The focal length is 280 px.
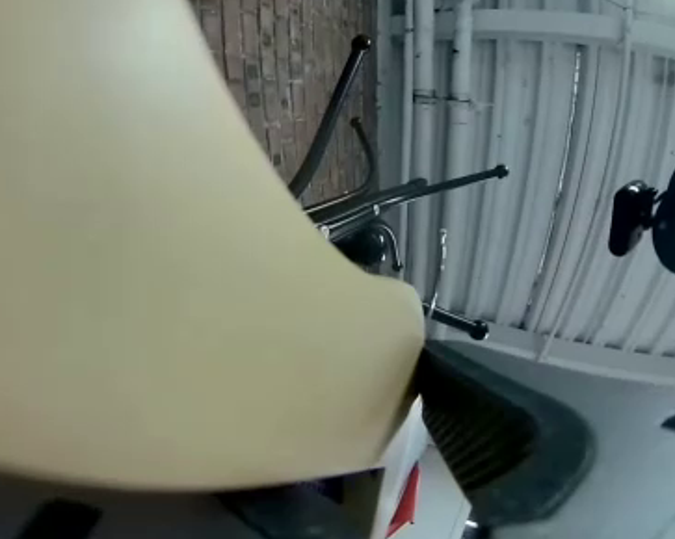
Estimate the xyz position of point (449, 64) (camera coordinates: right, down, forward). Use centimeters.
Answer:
(49.3, -93.0, 98.3)

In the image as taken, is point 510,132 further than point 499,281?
No

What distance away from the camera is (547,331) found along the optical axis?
1634mm

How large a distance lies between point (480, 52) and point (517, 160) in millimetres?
641

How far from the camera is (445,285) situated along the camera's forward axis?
1469mm

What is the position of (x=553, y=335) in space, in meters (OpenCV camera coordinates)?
(1.257, 0.463, 1.412)

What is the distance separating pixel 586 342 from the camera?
4.933 feet

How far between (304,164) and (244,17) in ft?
2.207

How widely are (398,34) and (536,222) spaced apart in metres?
1.314

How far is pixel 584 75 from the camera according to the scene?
81.9 centimetres

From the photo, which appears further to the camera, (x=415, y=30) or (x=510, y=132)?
(x=510, y=132)

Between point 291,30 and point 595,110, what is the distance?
1.456 meters

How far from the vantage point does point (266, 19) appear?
0.599 m

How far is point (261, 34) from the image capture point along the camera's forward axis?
2.009 feet

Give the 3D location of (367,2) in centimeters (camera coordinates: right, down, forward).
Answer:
(8.6, -115.8, 87.6)

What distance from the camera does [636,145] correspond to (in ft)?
2.716

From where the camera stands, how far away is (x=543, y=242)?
4.546 feet

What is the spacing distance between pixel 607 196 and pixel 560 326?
3.060 feet

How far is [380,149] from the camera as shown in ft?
4.412

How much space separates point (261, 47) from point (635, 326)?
247.0cm

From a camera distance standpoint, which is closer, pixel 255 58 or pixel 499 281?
pixel 255 58
